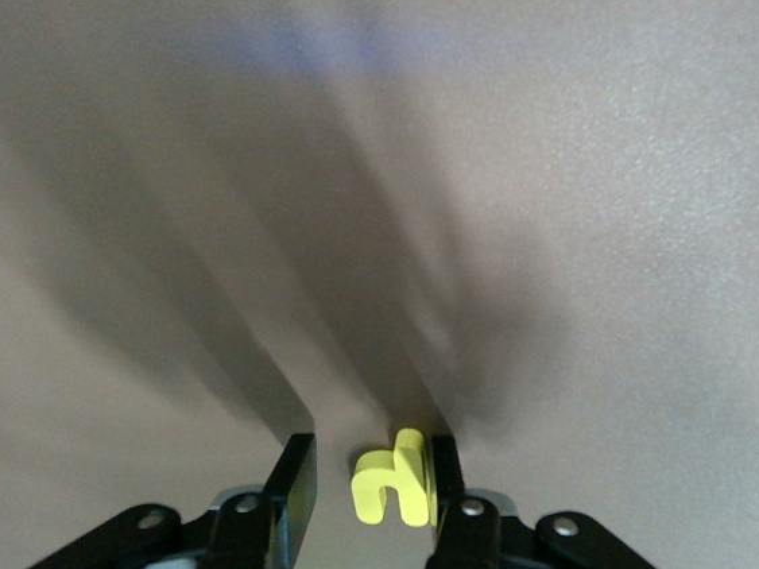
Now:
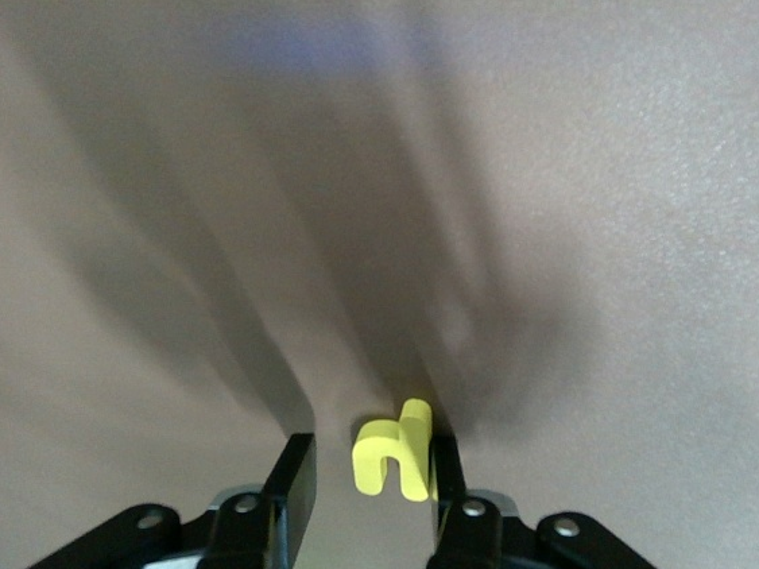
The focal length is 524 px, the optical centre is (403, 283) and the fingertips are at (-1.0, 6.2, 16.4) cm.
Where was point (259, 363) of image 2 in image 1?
[250, 378]
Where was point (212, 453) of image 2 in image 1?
[211, 470]
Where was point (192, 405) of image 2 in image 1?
[185, 423]
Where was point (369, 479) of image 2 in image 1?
[369, 509]
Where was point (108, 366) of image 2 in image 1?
[95, 395]
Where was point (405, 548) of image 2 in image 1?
[406, 559]
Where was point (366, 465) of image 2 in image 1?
[365, 496]
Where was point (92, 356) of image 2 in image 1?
[77, 388]
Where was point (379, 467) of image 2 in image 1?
[378, 497]
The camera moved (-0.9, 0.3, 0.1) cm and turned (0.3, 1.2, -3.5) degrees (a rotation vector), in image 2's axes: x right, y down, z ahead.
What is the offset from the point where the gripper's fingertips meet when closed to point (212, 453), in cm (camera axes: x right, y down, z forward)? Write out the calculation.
Match in image 1: (211, 470)
Lens distortion: small
Corrected for the turn = (211, 470) rotated by (-0.3, -1.2, 3.5) degrees = (187, 462)
Shift in x = 187 − 212 = -25 px
Pixels from centre = 187 − 403 = -216 px
Depth = (focal length × move right − pixels from centre × move ahead) ÷ shift = (524 × (-0.9) − (-216) × 0.1) ÷ (-25) = (-471.6 − (-21.6)) ÷ (-25) = -450 ÷ (-25) = 18.0 cm
Right of the camera = (x − centre x) × depth ÷ focal length = (212 − 403) × 18.0 ÷ 524 = -6.6 cm
Down from the camera = (y − centre y) × depth ÷ focal length = (453 − 283) × 18.0 ÷ 524 = 5.8 cm
Offset = (right, down, depth) − fingertips = (-6.6, 5.8, 18.0) − (-1.0, 6.2, 16.4) = (-5.6, -0.4, 1.6) cm
If I closed now, would that point be between the fingertips? no
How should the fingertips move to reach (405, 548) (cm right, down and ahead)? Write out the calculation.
Match in image 1: (406, 559)
Lens distortion: small
Corrected for the turn = (406, 559) rotated by (-0.3, -1.2, 3.5) degrees = (378, 562)
Shift in x = 378 − 405 = -27 px
Pixels from centre = 378 − 403 = -25 px
Depth = (focal length × move right − pixels from centre × move ahead) ÷ shift = (524 × (-0.9) − (-25) × 0.1) ÷ (-27) = (-471.6 − (-2.5)) ÷ (-27) = -469.1 ÷ (-27) = 17.4 cm
Right of the camera = (x − centre x) × depth ÷ focal length = (405 − 403) × 17.4 ÷ 524 = 0.1 cm
Down from the camera = (y − centre y) × depth ÷ focal length = (548 − 283) × 17.4 ÷ 524 = 8.8 cm
Offset = (right, down, depth) − fingertips = (0.1, 8.8, 17.4) − (-1.0, 6.2, 16.4) = (1.1, 2.6, 1.0) cm
If I closed now, would that point be between the fingertips? no
